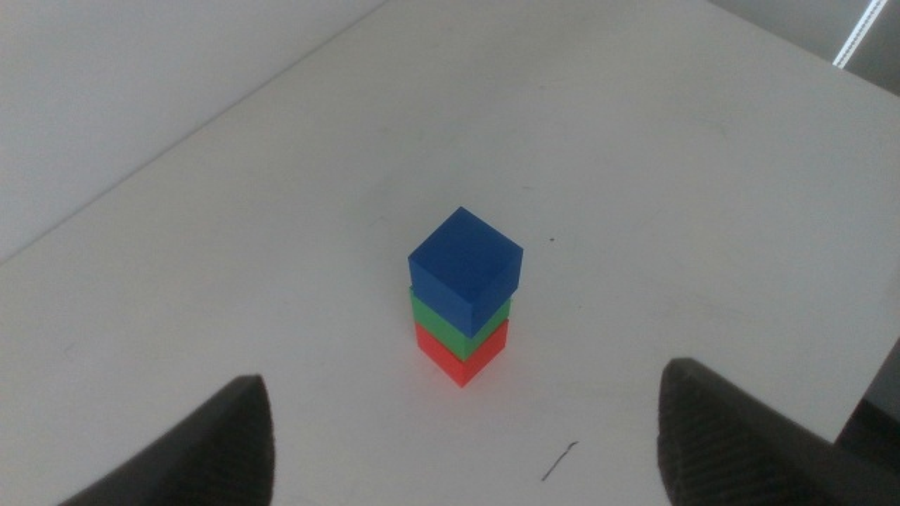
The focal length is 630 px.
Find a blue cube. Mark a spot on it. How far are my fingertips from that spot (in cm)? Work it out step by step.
Where the fingertips would meet: at (477, 409), depth: about 11.9 cm
Blue cube: at (467, 259), depth: about 37.8 cm
Ahead = object depth - fingertip depth = 37.8 - 11.9 = 25.9 cm
Right of the fingertips: about 0.2 cm
Down from the fingertips: about -2.7 cm
Total distance = sqrt(ahead^2 + right^2 + down^2) = sqrt(25.9^2 + 0.2^2 + (-2.7)^2) = 26.0 cm
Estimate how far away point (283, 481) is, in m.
0.453
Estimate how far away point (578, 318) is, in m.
0.520
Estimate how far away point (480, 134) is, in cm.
63.7
